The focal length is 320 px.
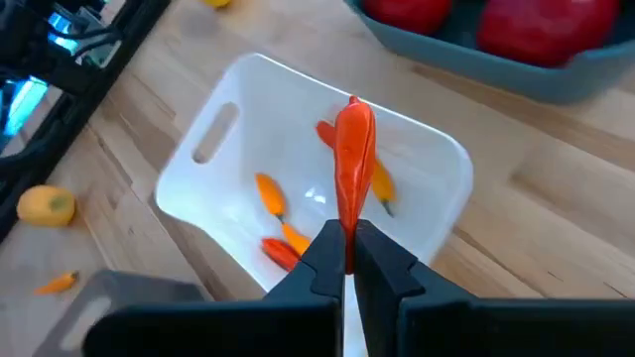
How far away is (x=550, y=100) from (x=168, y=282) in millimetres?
327

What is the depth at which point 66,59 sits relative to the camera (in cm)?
44.0

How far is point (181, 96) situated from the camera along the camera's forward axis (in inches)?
15.79

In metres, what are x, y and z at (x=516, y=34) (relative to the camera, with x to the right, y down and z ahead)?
(0.113, -0.084, 0.186)

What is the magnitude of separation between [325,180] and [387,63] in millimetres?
117

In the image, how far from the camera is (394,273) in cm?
6.9

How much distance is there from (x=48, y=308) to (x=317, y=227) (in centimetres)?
38.7

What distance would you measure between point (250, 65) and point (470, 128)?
171mm

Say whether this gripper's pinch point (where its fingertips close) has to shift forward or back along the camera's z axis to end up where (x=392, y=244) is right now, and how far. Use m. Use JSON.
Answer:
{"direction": "back", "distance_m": 0.025}

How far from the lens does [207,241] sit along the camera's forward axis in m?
0.316

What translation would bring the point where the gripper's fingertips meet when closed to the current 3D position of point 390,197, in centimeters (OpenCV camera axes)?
(4.0, -0.5, 13.1)

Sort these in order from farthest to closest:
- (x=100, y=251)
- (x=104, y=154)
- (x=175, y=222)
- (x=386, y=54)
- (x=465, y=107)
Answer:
1. (x=104, y=154)
2. (x=100, y=251)
3. (x=175, y=222)
4. (x=386, y=54)
5. (x=465, y=107)

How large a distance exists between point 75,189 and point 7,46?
18.8cm

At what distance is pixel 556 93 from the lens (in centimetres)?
19.8

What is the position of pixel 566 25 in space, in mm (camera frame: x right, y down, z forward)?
(131, -83, 172)

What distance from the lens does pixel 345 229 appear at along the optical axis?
0.314ft

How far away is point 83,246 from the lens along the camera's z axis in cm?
40.3

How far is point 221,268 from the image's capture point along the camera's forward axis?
0.984 feet

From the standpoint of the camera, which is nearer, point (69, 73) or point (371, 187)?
point (371, 187)

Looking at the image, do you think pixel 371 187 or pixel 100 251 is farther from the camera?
pixel 100 251

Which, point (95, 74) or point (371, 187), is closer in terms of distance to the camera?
point (371, 187)

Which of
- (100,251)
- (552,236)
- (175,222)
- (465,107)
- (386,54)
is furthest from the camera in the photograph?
(100,251)

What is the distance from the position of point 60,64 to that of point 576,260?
599 mm

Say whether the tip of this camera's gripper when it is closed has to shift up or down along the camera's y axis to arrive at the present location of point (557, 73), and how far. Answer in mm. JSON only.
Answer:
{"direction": "up", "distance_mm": 75}

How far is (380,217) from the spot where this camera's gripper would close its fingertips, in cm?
13.7

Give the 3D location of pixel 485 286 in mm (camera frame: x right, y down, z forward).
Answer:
(105, 69, 206)

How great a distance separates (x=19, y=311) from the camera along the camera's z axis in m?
0.425
